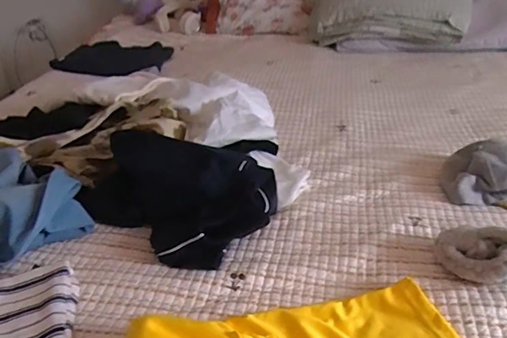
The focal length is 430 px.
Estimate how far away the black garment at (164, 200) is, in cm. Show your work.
Opposite edges: (112, 133), (269, 223)
Physical size ≈ 31.8 cm
Size in the image = √((269 − 112)² + (223 − 133)²) = 181 px
Depth = focal length × physical size / size in the image = 430 × 31.8 / 181 = 75.5 cm
